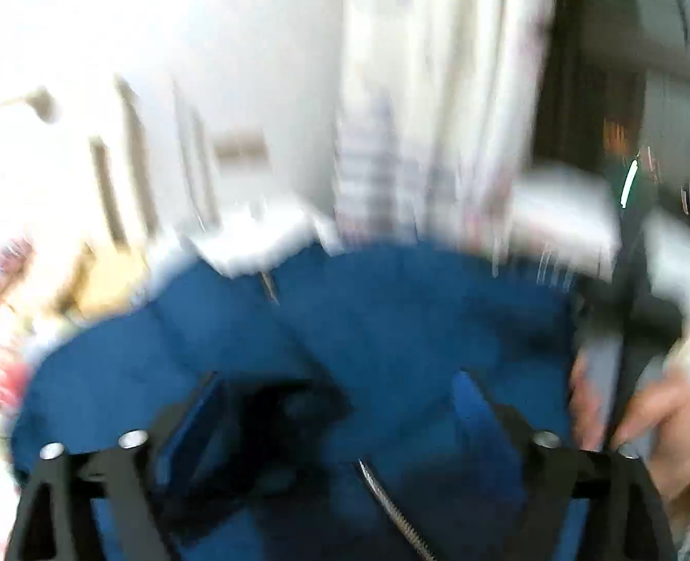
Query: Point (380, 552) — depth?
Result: 11.0 centimeters.
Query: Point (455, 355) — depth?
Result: 22.1 centimeters.
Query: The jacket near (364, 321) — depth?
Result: 25.8 centimeters.
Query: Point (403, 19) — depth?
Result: 60.6 centimeters.
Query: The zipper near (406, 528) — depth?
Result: 12.1 centimeters.
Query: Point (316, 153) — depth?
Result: 102.4 centimeters.
